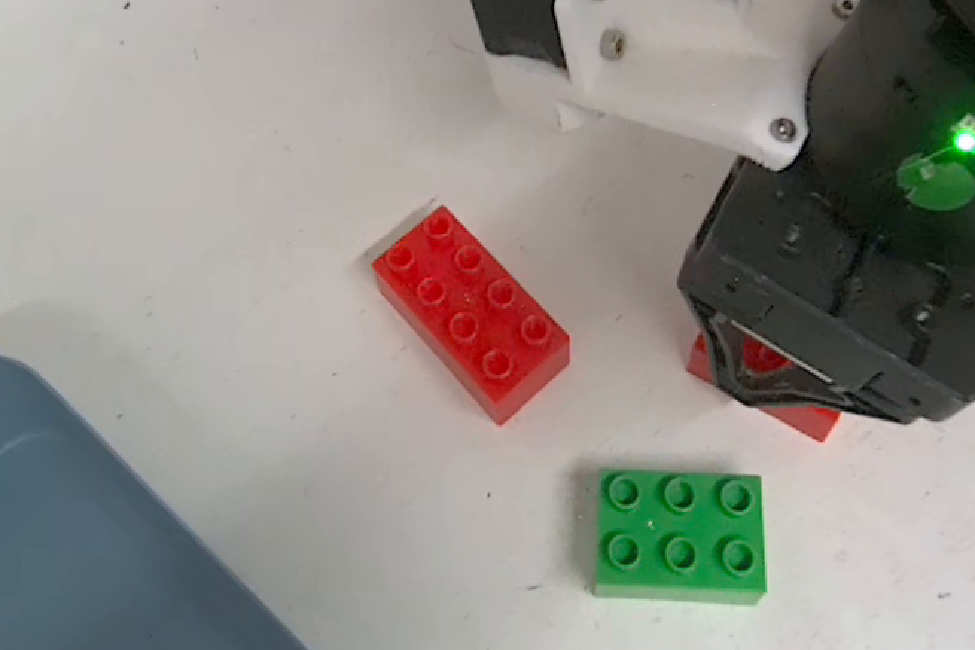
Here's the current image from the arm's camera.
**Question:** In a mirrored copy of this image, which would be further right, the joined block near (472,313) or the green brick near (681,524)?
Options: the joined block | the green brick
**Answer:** the joined block

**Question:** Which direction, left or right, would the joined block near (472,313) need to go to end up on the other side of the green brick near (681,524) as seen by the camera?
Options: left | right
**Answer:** right

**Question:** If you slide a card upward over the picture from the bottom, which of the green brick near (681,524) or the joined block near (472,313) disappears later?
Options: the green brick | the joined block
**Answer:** the joined block

